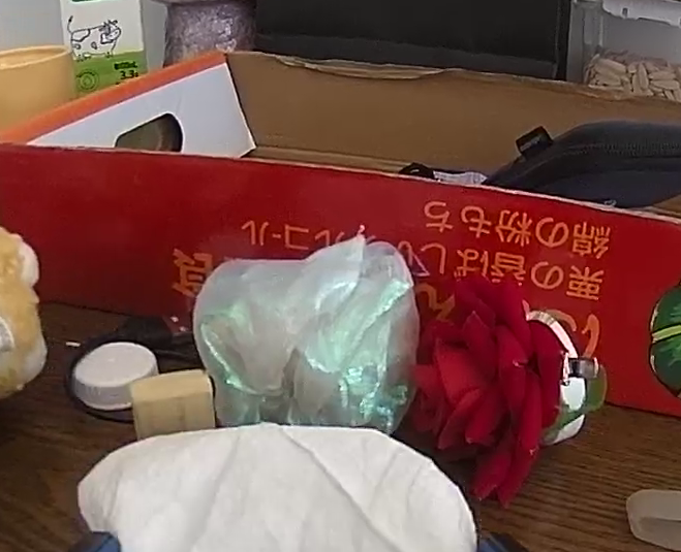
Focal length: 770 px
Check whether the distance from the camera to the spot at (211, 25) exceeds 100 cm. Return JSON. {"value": false}
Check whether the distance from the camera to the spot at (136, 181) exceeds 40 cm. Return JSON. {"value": false}
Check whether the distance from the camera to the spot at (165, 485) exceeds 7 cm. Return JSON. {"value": true}
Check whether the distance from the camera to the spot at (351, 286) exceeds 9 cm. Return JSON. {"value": true}
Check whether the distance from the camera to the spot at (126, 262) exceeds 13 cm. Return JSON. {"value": true}
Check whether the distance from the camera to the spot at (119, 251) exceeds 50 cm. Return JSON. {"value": false}
